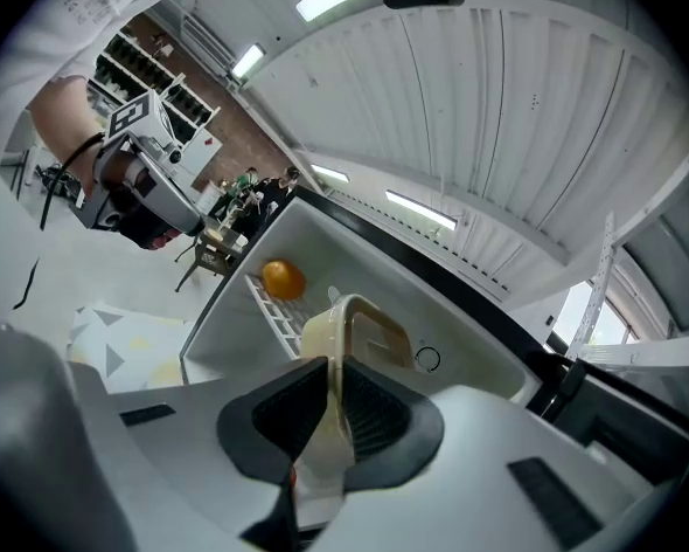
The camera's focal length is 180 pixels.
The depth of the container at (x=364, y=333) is 0.14 m.
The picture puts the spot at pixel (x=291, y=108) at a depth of 2.49 m.
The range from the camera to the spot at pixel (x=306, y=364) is 0.10 m.
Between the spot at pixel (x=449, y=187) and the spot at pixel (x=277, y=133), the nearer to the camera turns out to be the spot at pixel (x=449, y=187).
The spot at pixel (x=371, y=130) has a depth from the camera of 2.04 m.
